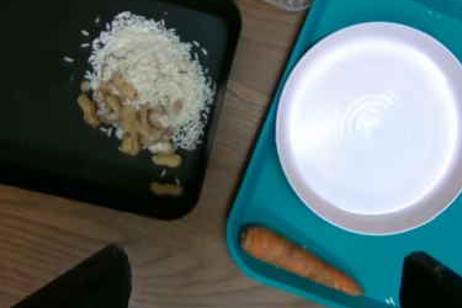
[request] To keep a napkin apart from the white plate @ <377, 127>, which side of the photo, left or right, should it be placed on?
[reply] Left.
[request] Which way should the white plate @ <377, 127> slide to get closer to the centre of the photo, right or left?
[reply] Left.
